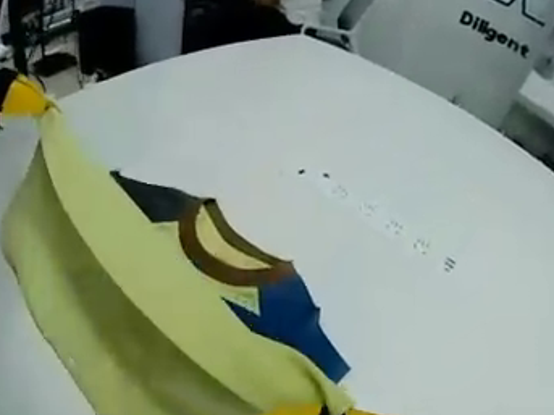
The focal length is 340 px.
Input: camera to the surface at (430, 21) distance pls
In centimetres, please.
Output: 116.7 cm, roughly.
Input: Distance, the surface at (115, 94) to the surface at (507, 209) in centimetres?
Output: Somewhere around 59.4 cm.
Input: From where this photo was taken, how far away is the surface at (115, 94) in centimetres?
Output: Close to 48.3 cm.
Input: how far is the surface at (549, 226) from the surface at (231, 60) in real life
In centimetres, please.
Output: Looks like 58.6 cm.
